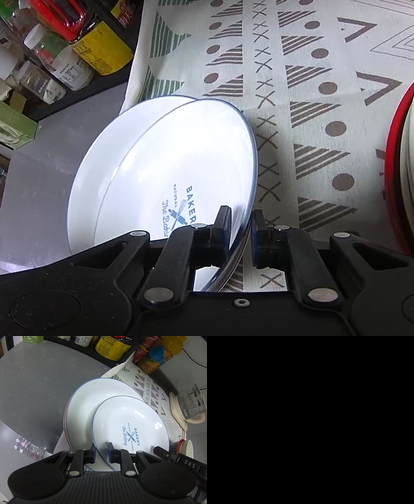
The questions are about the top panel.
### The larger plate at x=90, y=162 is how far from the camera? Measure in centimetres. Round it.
24

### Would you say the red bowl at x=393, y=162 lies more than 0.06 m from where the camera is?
yes

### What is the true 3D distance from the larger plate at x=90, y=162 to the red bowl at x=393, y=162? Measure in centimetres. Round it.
24

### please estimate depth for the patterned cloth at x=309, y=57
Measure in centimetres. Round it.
25

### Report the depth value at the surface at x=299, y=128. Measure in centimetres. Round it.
23

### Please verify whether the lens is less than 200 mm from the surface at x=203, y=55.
no

